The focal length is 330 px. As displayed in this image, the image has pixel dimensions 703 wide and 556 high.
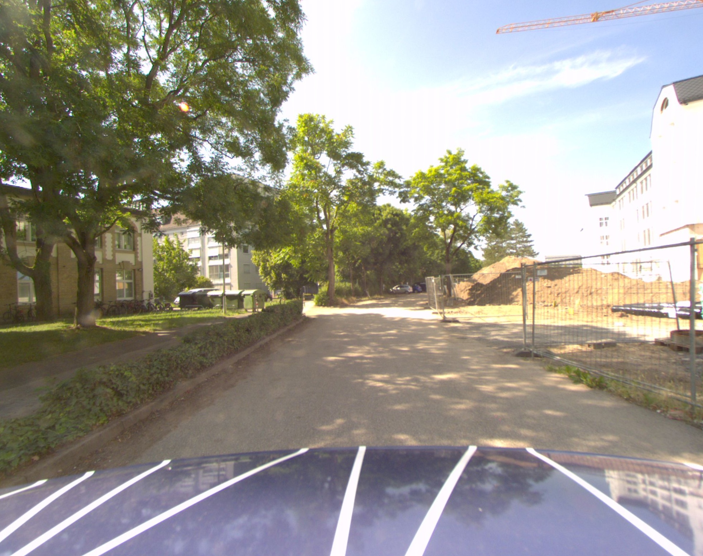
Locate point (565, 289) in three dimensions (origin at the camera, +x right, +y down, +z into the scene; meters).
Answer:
(12.79, 0.68, 18.86)

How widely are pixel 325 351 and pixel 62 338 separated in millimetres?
8364

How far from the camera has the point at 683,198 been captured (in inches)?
1137

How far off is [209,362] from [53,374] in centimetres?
323

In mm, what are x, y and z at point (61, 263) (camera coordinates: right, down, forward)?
(-17989, -912, 21046)

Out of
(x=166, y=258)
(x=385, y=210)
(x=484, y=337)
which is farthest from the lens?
(x=166, y=258)

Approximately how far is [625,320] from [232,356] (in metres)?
13.8

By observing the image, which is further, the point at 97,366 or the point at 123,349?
the point at 123,349

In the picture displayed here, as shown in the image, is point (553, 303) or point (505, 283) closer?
point (553, 303)

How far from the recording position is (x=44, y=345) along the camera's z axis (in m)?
9.43

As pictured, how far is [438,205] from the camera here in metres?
24.1

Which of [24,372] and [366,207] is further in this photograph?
[366,207]

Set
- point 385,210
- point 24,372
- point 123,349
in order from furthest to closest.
point 385,210 → point 123,349 → point 24,372

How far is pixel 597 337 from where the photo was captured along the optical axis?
9499 mm

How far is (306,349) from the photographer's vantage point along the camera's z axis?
8.98m

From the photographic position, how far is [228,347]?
6.93 m

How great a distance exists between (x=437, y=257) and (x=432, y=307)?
54.1 meters

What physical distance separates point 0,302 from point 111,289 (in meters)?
5.43

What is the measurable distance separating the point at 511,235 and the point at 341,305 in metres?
66.6

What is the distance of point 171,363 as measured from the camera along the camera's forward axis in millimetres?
5156

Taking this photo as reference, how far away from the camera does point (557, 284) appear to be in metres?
19.4

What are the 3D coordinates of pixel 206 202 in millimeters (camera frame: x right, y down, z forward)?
(-2964, -1542, 6876)

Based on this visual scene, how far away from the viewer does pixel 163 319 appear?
1704 cm
